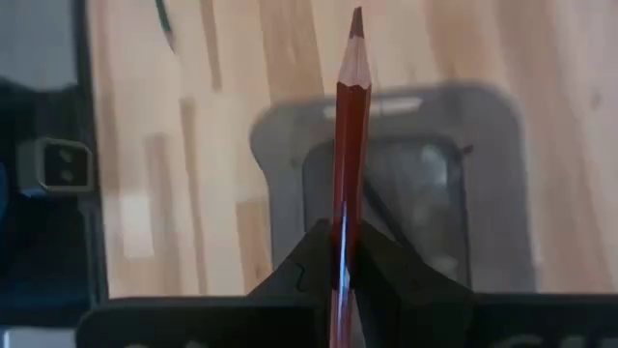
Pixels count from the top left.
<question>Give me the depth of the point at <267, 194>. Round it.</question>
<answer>Approx. 26 centimeters.</answer>
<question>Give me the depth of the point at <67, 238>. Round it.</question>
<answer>Approx. 31 centimeters.</answer>
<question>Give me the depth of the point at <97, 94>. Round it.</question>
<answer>Approx. 31 centimeters.</answer>
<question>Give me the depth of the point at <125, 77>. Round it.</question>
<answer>Approx. 31 centimeters.</answer>
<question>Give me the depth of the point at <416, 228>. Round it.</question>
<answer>Approx. 23 centimeters.</answer>
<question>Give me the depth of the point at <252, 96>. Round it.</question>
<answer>Approx. 27 centimeters.</answer>
